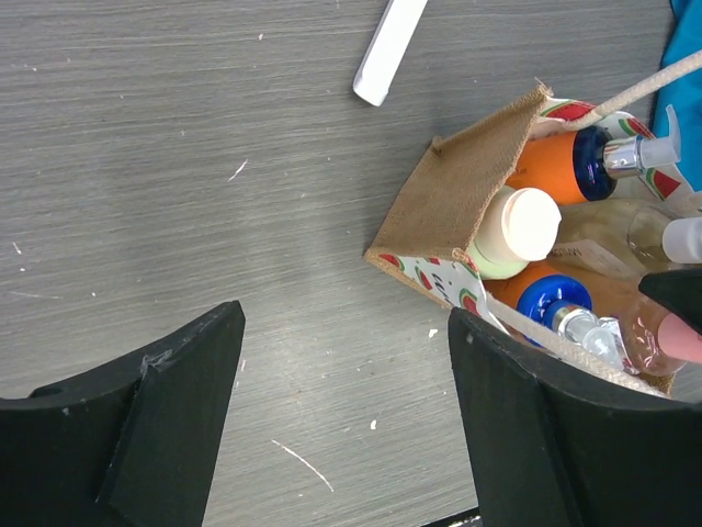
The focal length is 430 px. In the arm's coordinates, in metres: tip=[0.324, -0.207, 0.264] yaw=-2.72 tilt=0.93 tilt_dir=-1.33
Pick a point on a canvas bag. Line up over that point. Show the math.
Canvas bag: pixel (428, 231)
Going straight down, the gripper lands at: (282, 291)
Gap right in the picture ≈ 0.100 m
Gap up in the picture ≈ 0.049 m
Picture right, in the arm's axes = (cos(yaw), sin(yaw)) = (cos(-2.72), sin(-2.72)) = (-0.912, -0.409)
Picture up, in the arm's axes = (-sin(yaw), cos(yaw)) = (0.409, -0.912)
Move = gap right · picture right + gap up · picture up = 0.100 · (-0.912, -0.409) + 0.049 · (0.409, -0.912) = (-0.071, -0.086) m
Target = tip + move = (0.324, -0.207) + (-0.071, -0.086) = (0.253, -0.293) m
Distance to move = √((-0.071)² + (-0.086)²) = 0.112 m
Lined up before the move (within 0.02 m)? 0.112 ≥ 0.02, so no
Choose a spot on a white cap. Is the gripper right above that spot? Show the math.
White cap: pixel (518, 231)
Going straight down, the gripper lands at: (282, 291)
Gap right in the picture ≈ 0.134 m
Gap up in the picture ≈ 0.044 m
Picture right, in the arm's axes = (cos(yaw), sin(yaw)) = (cos(-2.72), sin(-2.72)) = (-0.912, -0.409)
Picture up, in the arm's axes = (-sin(yaw), cos(yaw)) = (0.409, -0.912)
Move = gap right · picture right + gap up · picture up = 0.134 · (-0.912, -0.409) + 0.044 · (0.409, -0.912) = (-0.104, -0.095) m
Target = tip + move = (0.324, -0.207) + (-0.104, -0.095) = (0.220, -0.302) m
Distance to move = √((-0.104)² + (-0.095)²) = 0.141 m
Lined up (within 0.02 m)? 0.141 ≥ 0.02, so no
